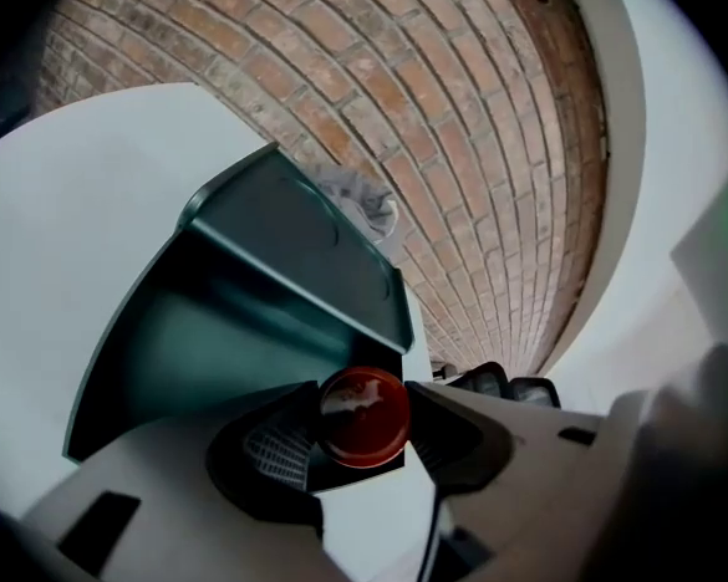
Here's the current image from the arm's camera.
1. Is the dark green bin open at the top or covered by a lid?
The green bin is open, with no lid on it.
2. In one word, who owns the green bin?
Unknown
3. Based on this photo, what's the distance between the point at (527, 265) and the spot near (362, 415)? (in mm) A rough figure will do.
714 mm
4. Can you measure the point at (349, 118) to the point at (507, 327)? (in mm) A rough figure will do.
1081 mm
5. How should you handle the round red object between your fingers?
Grip its sides firmly but gently.
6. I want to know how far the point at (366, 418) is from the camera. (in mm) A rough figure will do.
79 mm
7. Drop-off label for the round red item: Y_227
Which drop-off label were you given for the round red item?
The drop-off label for the round red item is Y_227.
